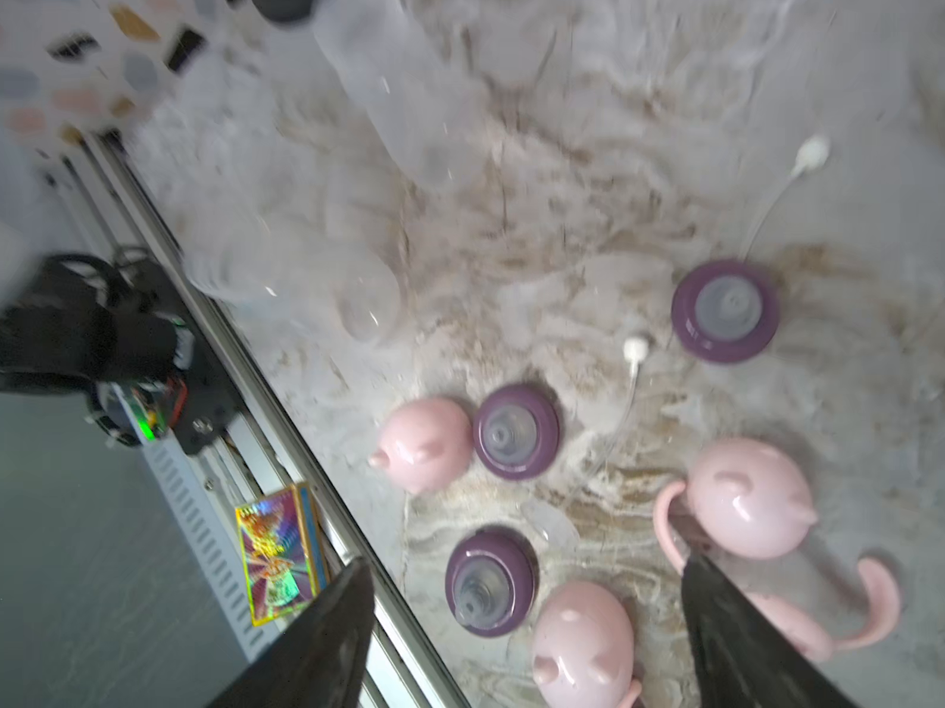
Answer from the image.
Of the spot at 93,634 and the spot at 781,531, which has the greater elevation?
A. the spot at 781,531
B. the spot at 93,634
A
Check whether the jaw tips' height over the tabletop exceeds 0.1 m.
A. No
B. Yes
B
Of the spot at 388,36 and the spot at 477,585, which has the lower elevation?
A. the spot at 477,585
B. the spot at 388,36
A
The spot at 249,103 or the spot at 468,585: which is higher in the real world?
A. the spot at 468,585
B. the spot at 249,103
A
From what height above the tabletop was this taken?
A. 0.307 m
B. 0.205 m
A
